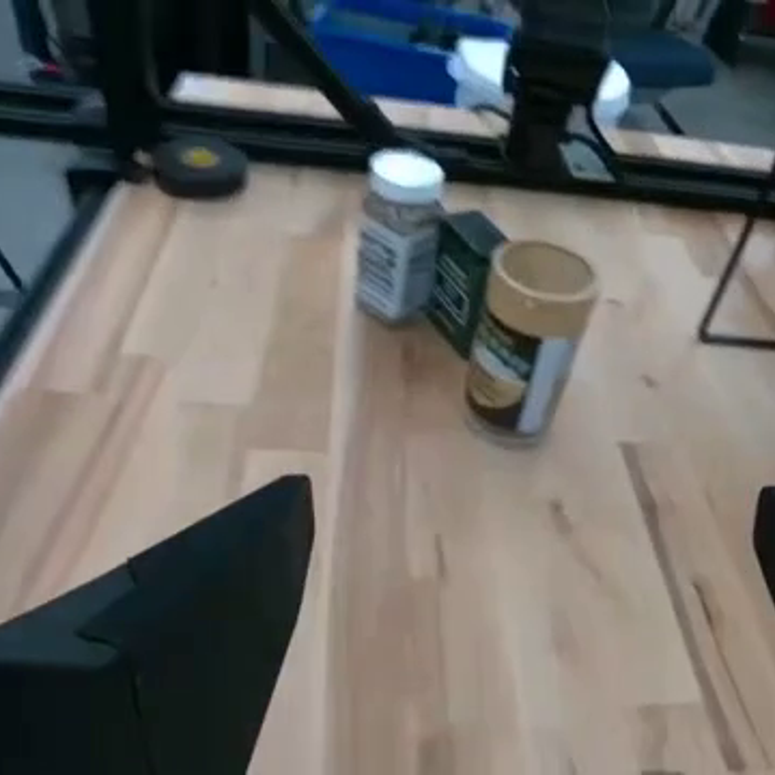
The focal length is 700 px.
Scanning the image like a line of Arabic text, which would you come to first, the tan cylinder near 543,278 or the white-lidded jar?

the tan cylinder

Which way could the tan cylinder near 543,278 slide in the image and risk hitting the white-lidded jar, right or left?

left

